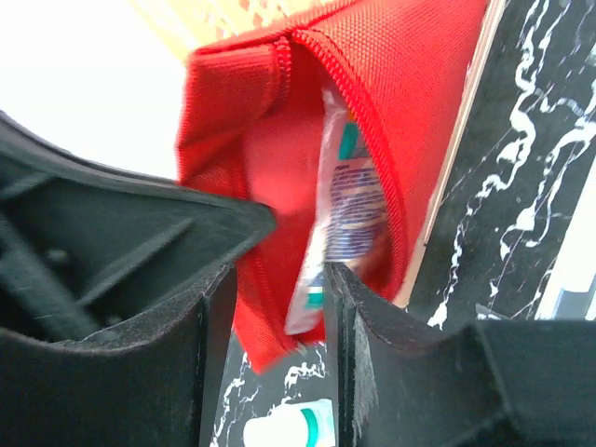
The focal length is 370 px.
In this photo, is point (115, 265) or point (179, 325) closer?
point (179, 325)

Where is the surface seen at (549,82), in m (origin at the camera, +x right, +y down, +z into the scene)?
(0.210, -0.121, 0.303)

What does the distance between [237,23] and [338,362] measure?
0.339 meters

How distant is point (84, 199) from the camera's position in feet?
0.400

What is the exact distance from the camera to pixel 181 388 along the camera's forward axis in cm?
7.8

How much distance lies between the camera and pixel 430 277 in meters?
0.339

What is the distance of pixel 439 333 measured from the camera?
0.250 feet

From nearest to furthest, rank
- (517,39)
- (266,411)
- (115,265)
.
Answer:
(115,265), (517,39), (266,411)

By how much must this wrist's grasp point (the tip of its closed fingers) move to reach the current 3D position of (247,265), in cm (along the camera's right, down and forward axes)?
(-1.5, 0.0, 1.2)

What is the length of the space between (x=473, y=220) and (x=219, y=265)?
10.19 inches

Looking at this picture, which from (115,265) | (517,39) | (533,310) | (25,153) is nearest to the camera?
(25,153)

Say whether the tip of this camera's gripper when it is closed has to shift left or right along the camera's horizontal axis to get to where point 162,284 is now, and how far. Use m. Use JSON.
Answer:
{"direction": "left", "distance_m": 0.044}

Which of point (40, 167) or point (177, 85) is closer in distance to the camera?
point (40, 167)

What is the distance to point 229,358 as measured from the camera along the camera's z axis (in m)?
0.519

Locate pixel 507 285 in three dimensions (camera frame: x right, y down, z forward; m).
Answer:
(0.169, 0.047, 0.293)

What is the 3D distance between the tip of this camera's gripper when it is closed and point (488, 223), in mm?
238

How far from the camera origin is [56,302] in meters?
0.109

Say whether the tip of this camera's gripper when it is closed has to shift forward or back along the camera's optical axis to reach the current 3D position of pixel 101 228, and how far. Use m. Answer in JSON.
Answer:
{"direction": "back", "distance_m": 0.023}

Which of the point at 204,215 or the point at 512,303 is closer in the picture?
the point at 204,215

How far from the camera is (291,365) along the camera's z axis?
437 millimetres

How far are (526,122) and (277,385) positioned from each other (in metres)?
0.383

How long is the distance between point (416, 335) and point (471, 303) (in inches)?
10.68

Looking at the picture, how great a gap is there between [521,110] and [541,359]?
0.348 meters

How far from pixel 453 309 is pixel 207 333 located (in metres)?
0.275

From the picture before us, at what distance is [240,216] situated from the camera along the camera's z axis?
5.85 inches

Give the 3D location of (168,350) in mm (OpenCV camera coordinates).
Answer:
(-25, 23, 69)

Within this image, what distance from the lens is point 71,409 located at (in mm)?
44
